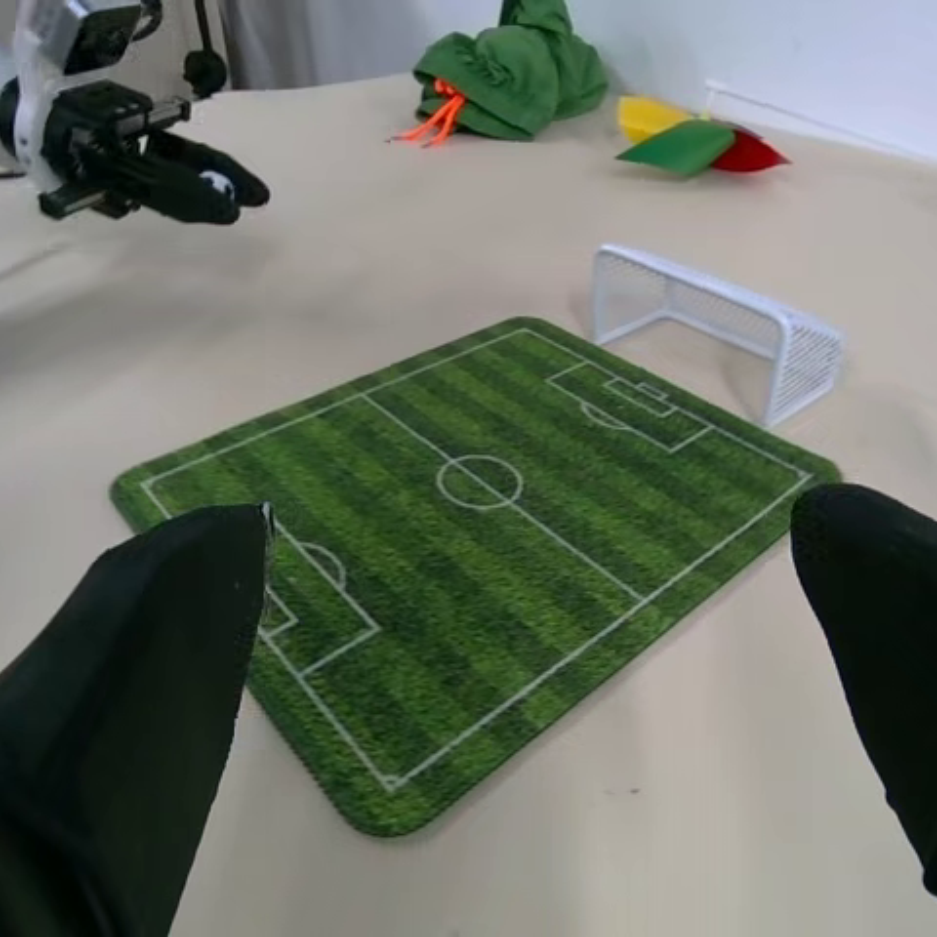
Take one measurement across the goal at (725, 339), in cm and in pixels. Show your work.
True span ≈ 12.9 cm
Opposite edges: (593, 275), (828, 390)
Span in pixels = √((828 − 593)² + (390 − 275)²) = 262 px
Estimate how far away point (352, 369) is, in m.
0.391
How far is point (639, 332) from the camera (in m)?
0.426
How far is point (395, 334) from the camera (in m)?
0.422
